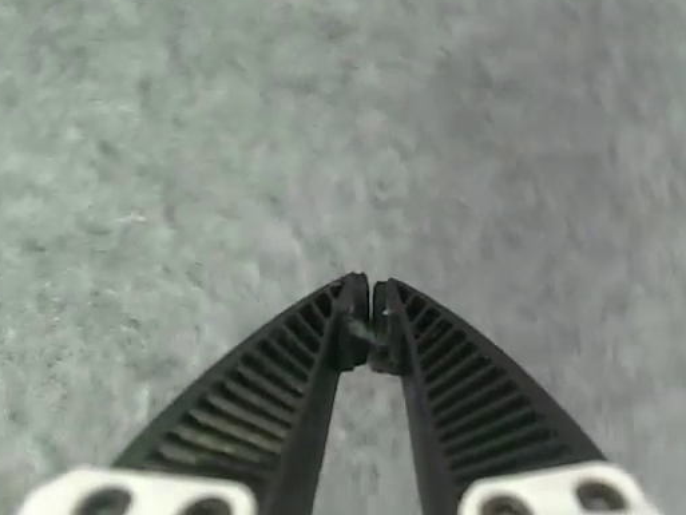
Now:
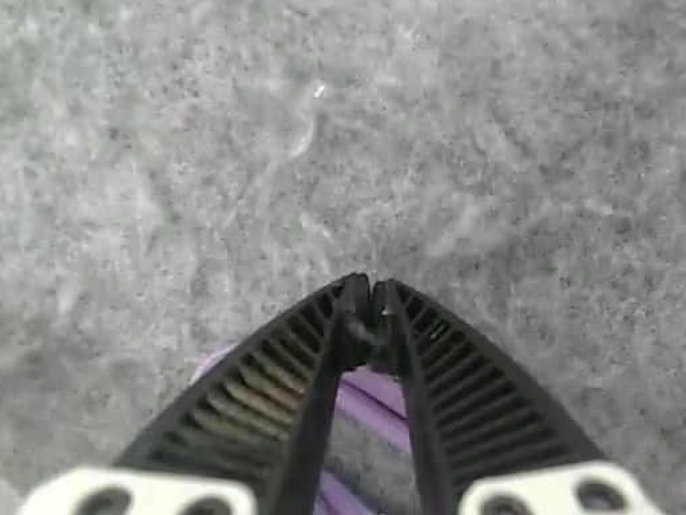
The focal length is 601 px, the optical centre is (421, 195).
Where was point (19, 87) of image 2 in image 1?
out of view
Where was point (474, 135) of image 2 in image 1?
hidden
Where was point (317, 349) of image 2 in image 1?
on the gripper
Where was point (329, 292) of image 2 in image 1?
on the gripper
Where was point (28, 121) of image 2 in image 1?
out of view
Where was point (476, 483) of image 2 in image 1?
on the gripper
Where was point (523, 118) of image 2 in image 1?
hidden
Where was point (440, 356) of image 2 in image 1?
on the gripper
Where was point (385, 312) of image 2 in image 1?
on the gripper
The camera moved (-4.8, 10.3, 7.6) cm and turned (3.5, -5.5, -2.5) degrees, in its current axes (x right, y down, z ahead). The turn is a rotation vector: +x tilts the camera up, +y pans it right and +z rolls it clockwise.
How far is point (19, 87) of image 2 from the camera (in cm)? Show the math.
In image 1: out of view, so can't triangulate
Estimated depth: about 14.2 cm
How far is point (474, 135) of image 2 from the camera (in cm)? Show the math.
In image 1: hidden, so can't triangulate
Estimated depth: about 14.1 cm
